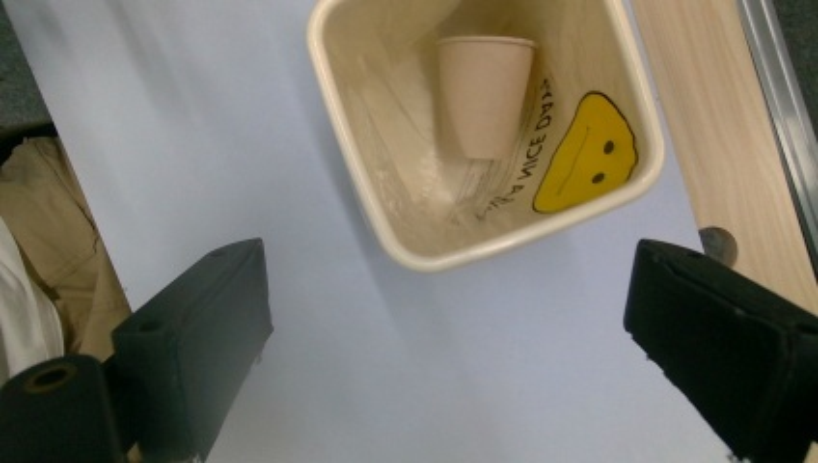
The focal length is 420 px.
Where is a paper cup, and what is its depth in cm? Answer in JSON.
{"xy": [487, 62], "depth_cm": 29.5}
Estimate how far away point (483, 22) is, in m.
0.316
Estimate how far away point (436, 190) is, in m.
0.350
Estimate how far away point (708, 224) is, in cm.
39.0
